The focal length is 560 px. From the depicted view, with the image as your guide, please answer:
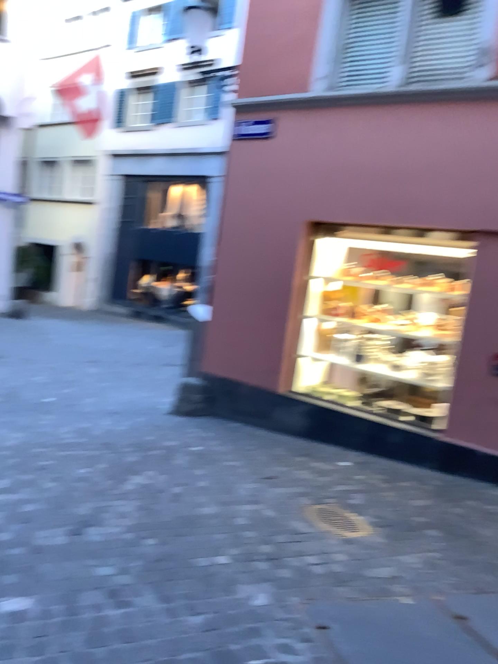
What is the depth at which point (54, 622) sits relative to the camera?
2158mm

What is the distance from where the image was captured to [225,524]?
3.29m

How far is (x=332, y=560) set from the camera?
116 inches

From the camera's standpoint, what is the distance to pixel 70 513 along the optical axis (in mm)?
3215

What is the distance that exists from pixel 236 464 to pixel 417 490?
56.8 inches

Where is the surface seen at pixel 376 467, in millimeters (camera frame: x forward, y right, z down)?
(4906, 1128, 1252)

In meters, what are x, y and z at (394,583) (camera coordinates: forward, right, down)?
(2.77, 0.73, 1.29)

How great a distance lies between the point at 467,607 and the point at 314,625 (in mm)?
804

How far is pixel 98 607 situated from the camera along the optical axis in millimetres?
2283

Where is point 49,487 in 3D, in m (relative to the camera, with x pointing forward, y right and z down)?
(3.61, -1.29, 1.05)

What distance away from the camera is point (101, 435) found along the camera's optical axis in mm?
4949

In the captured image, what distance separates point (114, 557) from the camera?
2721mm

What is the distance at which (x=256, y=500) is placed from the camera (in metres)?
3.74

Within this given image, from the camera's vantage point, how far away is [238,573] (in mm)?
2695
